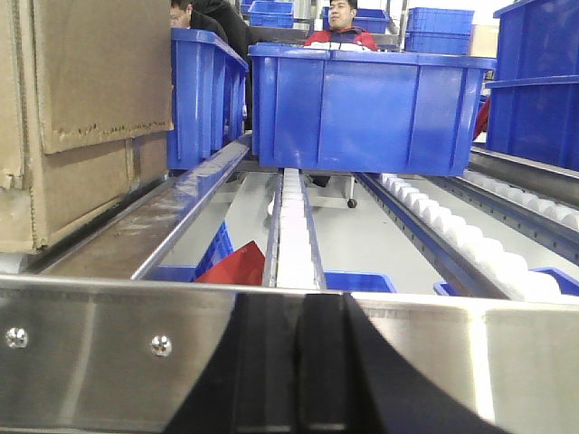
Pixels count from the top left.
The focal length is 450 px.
How far off is the roller tracks seen at <294, 235> from whoever took this picture?
=> roughly 0.351 m
How far off is the carton seen at <82, 118> from whoever took this picture?
=> roughly 0.319 m
How far off is the point at <533, 410> from whoever took this picture?
=> roughly 0.183 m
How far off is the point at <475, 271> from whoever took this picture?
=> roughly 0.307 m
How far off is the point at <480, 87> from whoever took this picture?
=> roughly 0.656 m
How far off is the point at <296, 405> from whoever took this picture?
=> roughly 0.077 m
camera to the point at <287, 314> distance pls
=> roughly 0.098 m
